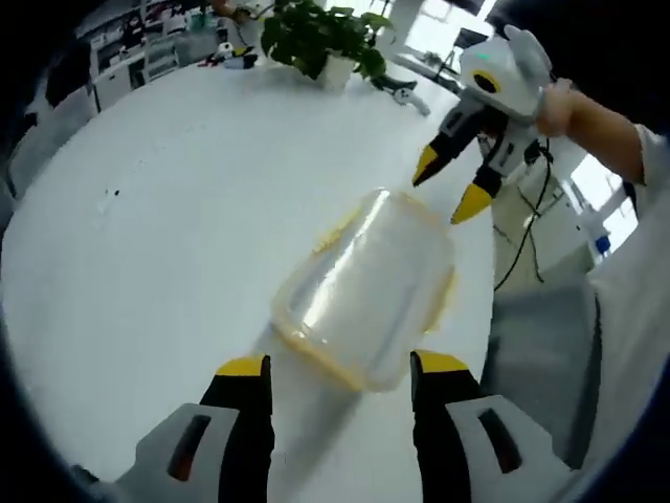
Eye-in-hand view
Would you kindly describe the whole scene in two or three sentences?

A clear plastic container with yellowish edges sits on a white table, with the jaws of a gripper reaching in from the bottom of the view. On the right, a person's hand holds another gripper with yellow and black tips. A potted plant stands at the far side of the table, with a cluttered room and bright windows behind it.

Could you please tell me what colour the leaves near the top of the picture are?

Green

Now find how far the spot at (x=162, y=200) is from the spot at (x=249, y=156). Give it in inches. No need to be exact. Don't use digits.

six inches

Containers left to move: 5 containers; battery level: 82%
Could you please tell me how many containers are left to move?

5 containers

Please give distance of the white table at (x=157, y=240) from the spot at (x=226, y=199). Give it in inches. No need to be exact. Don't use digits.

four inches

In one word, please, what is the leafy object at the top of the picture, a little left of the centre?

Plant

